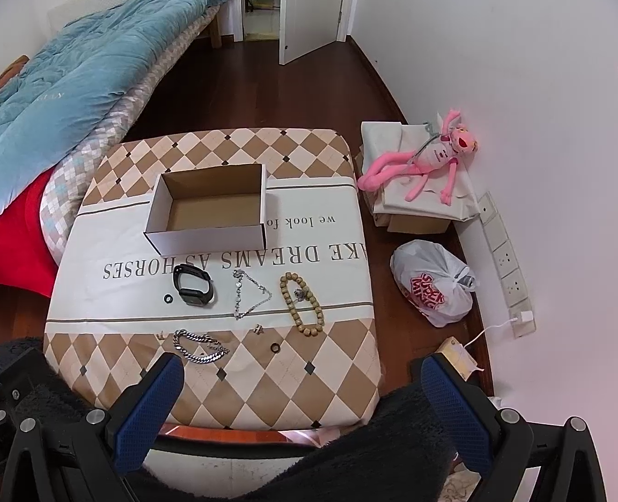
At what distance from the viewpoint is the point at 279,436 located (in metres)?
0.345

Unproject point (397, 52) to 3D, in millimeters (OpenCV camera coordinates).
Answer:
(473, -1070, 1185)

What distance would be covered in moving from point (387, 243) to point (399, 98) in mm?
854

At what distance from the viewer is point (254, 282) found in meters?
0.411

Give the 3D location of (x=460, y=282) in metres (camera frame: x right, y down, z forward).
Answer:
(0.446, 0.085, 0.742)

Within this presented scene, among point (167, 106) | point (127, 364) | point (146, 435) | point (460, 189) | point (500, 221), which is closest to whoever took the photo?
point (146, 435)

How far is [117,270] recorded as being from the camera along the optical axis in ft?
1.313

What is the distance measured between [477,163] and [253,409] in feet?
3.002

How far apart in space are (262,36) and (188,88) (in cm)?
105.3

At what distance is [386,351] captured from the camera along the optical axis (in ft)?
2.667

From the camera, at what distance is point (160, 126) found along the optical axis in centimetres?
125.2

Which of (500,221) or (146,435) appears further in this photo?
(500,221)

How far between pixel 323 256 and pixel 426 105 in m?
1.004

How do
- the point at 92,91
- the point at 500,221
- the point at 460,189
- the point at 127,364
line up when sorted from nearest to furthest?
the point at 127,364, the point at 92,91, the point at 500,221, the point at 460,189

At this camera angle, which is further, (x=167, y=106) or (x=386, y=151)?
(x=167, y=106)

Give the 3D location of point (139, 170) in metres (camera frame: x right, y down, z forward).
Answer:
(-0.358, -0.178, 0.508)

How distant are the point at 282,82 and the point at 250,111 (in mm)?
365

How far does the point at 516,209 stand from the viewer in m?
0.626

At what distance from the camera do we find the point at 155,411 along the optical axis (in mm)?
74

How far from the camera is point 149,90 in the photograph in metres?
0.743

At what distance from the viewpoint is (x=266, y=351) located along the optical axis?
1.198ft

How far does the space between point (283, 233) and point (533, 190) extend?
64.5 cm

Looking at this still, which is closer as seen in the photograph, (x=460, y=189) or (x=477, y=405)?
(x=477, y=405)
